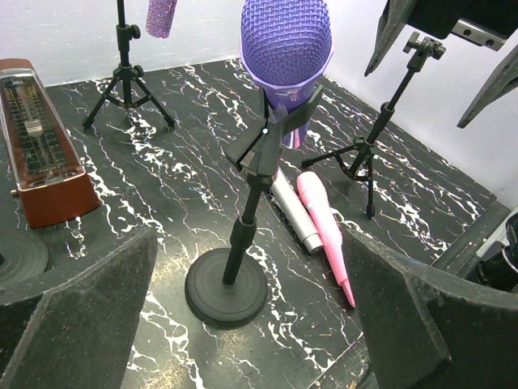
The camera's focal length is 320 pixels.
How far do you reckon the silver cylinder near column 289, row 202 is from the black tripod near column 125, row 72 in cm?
That's roughly 37.1 cm.
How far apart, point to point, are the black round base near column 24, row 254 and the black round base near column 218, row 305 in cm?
Roughly 24.5 cm in a straight line.
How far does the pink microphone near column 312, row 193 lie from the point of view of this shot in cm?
Around 53.1 cm.
